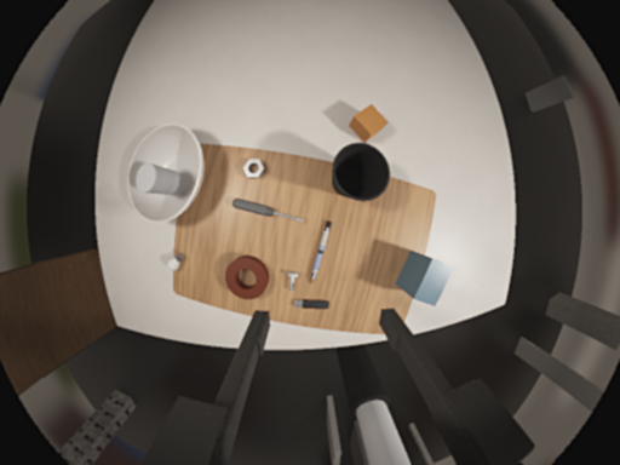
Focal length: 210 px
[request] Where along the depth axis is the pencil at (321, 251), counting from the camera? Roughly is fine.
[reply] 30 cm
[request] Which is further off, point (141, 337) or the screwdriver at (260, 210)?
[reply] point (141, 337)
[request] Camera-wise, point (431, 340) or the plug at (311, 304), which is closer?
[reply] the plug at (311, 304)
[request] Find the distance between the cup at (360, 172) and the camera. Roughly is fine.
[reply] 28 cm
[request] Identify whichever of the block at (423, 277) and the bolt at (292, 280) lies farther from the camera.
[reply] the bolt
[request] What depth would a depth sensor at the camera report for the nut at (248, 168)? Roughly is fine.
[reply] 28 cm
